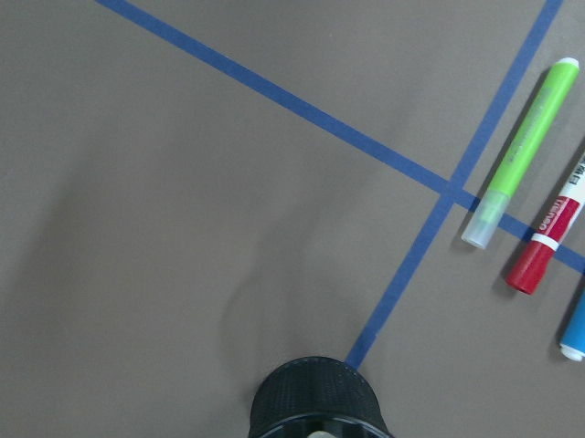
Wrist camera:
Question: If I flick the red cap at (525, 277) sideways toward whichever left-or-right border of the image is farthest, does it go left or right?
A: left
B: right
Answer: A

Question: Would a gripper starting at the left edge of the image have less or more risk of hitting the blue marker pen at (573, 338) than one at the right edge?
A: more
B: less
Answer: B

